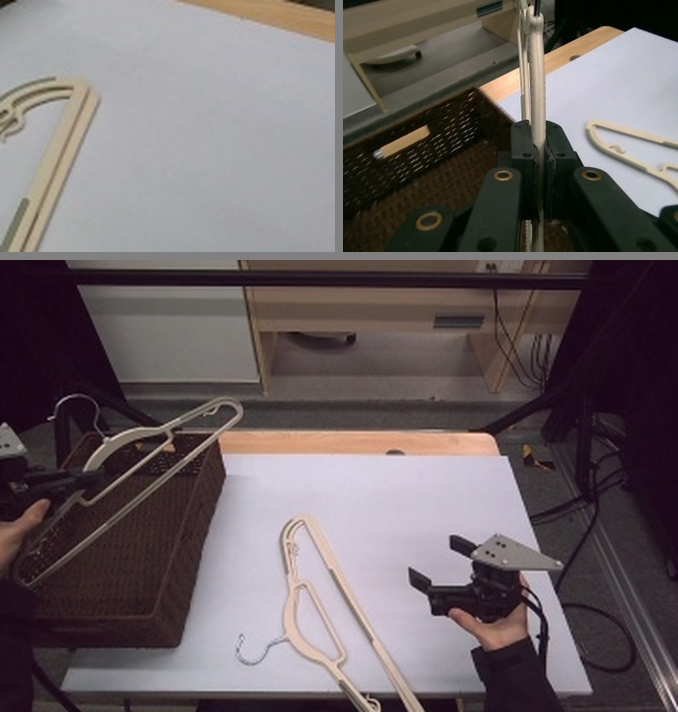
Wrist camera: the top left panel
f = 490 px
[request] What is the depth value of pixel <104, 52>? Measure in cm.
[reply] 44.5 centimeters
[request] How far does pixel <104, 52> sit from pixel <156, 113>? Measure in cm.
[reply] 10.0 centimeters
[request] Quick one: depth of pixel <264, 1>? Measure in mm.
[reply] 563 millimeters
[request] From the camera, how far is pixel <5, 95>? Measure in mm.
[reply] 385 millimeters
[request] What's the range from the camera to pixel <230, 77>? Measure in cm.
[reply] 41.6 centimeters
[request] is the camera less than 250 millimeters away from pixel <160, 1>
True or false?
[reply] false
